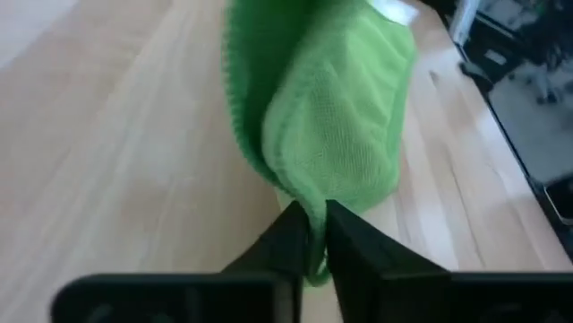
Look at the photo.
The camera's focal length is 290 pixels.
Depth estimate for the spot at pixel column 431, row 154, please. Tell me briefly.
0.252 m.

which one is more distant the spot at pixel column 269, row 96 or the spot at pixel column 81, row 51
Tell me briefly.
The spot at pixel column 81, row 51.

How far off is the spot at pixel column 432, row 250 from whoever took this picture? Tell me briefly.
0.187 m from the camera.

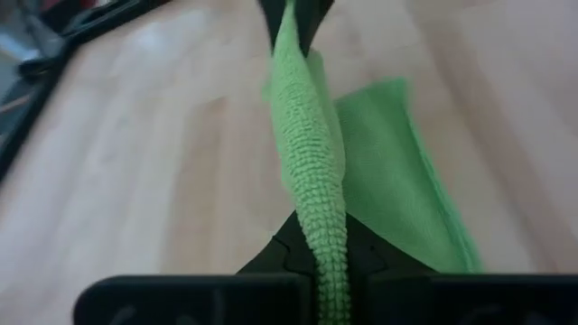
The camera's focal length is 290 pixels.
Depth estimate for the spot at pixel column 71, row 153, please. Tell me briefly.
0.360 m.

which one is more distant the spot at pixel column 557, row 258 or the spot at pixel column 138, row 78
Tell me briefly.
The spot at pixel column 138, row 78.

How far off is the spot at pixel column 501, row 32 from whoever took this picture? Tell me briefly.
0.210 m from the camera.

